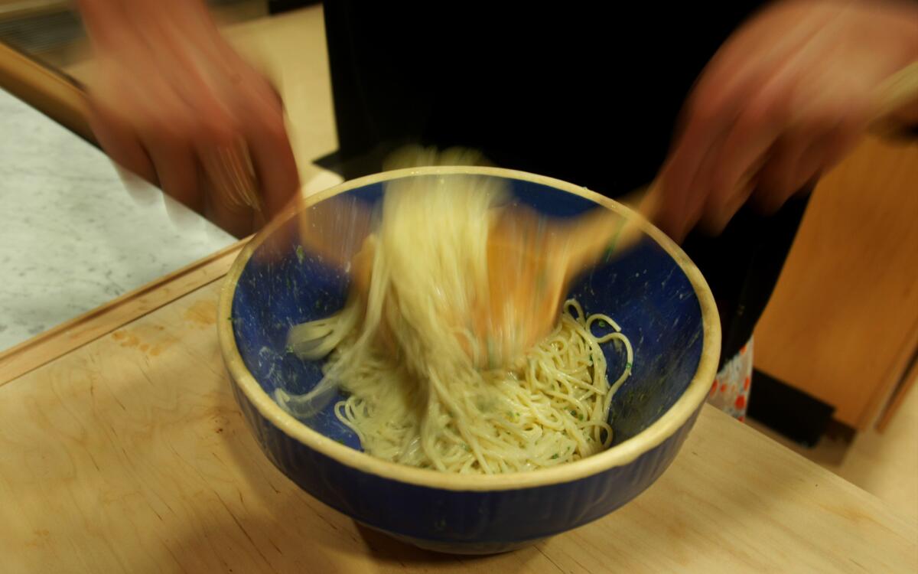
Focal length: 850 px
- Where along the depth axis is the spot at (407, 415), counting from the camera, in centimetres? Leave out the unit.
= 68.6
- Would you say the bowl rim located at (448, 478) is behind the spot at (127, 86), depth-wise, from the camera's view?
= no
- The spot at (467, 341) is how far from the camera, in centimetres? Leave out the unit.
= 69.9
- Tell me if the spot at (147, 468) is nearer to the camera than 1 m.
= yes
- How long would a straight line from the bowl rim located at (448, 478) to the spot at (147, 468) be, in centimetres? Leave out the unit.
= 31.9
